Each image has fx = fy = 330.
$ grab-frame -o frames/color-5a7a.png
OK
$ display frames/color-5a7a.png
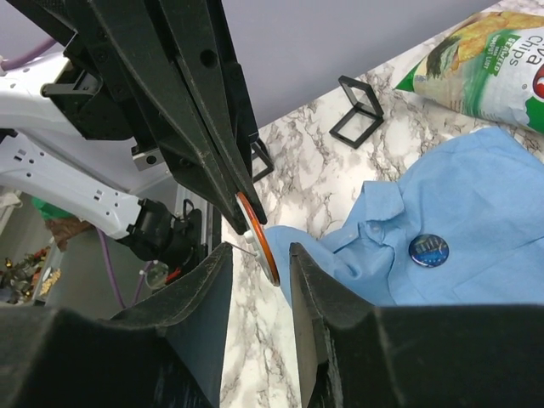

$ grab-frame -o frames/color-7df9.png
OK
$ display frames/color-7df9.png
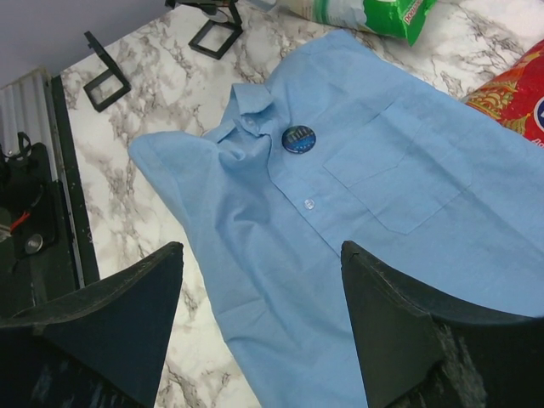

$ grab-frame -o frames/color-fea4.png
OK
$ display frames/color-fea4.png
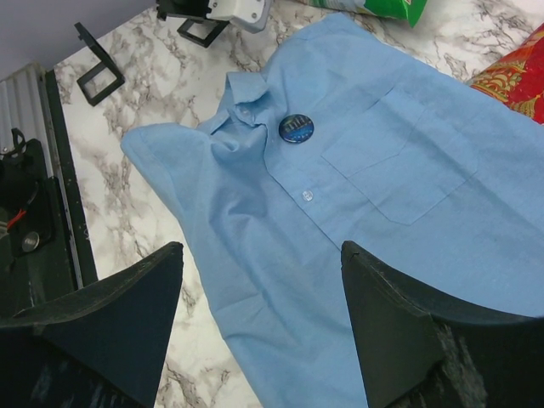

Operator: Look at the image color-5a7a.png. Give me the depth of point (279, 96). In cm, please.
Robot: 71.2
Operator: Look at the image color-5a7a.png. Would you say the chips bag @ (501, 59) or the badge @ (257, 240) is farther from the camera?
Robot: chips bag
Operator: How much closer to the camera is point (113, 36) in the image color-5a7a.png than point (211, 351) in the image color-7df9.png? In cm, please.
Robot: 23.6
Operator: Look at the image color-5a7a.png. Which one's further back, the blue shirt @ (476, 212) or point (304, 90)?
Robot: point (304, 90)
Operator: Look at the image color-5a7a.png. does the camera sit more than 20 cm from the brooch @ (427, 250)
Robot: yes
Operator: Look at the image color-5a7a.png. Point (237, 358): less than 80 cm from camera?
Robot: yes
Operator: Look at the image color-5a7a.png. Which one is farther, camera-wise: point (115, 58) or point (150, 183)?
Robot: point (150, 183)
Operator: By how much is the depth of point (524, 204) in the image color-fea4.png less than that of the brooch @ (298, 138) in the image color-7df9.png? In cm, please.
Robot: 11.9
